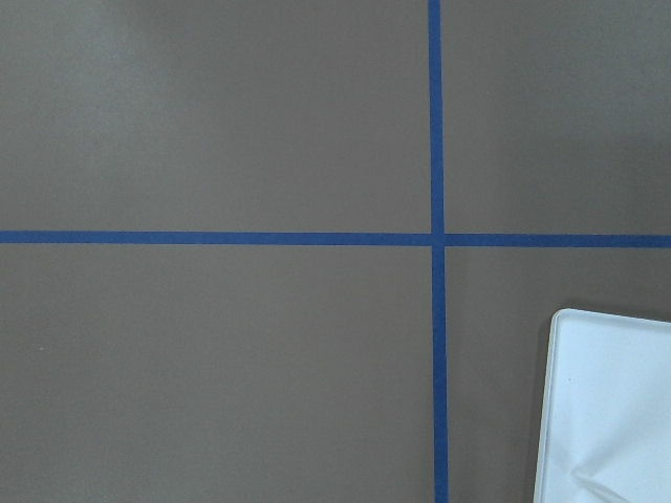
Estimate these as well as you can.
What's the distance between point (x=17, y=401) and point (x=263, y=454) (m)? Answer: 0.198 metres.
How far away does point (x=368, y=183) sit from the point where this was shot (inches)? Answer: 15.3 inches.
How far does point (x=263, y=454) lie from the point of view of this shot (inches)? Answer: 14.5 inches.
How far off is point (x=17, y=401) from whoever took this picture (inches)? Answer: 14.9 inches.
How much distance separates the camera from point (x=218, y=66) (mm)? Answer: 406 millimetres.
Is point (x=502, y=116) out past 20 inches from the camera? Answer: No.
